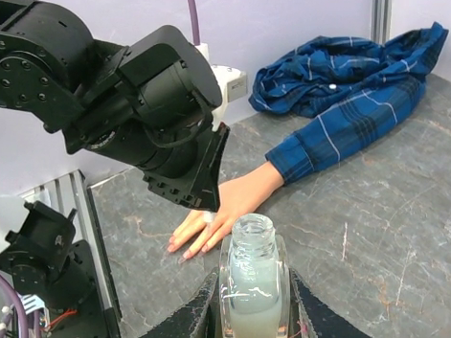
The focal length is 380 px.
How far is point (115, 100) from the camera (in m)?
0.288
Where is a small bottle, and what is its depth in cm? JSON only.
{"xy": [254, 275], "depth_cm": 10.8}
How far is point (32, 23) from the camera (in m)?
0.254
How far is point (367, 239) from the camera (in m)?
0.509
